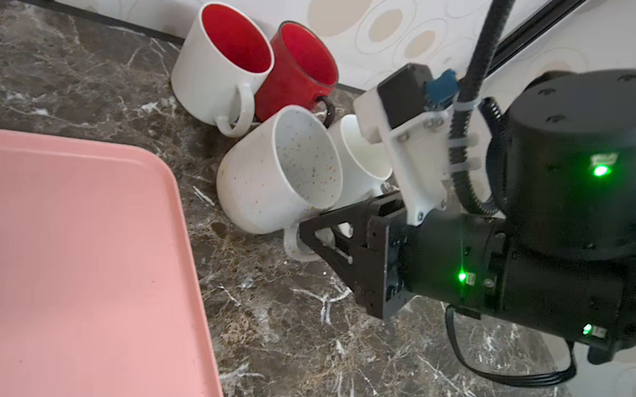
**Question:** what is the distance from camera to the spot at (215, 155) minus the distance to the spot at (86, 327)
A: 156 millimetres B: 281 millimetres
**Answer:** A

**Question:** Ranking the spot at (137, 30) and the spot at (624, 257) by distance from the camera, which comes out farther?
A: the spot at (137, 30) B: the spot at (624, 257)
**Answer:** A

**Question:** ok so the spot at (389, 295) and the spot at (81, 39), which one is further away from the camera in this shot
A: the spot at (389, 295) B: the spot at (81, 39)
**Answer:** B

